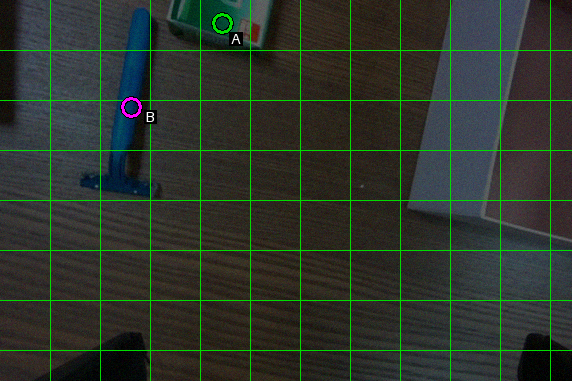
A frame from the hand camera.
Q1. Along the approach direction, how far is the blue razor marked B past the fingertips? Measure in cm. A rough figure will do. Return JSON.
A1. {"result_cm": 17}

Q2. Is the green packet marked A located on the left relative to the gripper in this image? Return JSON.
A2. {"result": true}

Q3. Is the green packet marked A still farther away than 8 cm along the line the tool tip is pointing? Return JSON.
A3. {"result": true}

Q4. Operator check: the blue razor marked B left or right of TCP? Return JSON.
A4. {"result": "left"}

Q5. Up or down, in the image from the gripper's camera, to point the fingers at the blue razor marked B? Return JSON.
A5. {"result": "up"}

